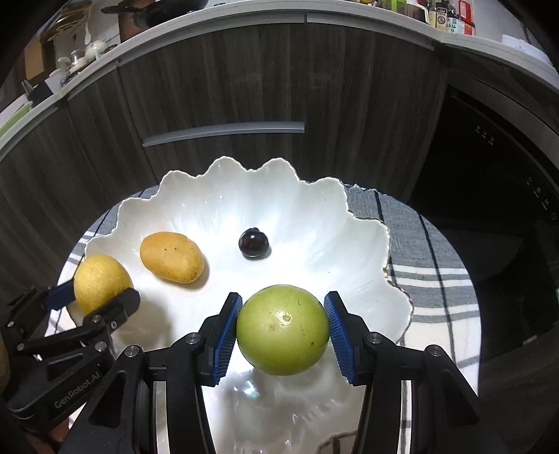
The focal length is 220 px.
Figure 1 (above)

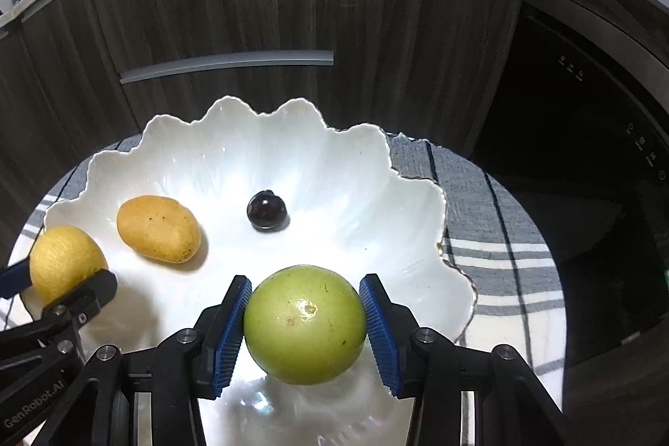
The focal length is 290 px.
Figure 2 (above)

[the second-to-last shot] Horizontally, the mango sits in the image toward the left.
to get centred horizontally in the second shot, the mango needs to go right.
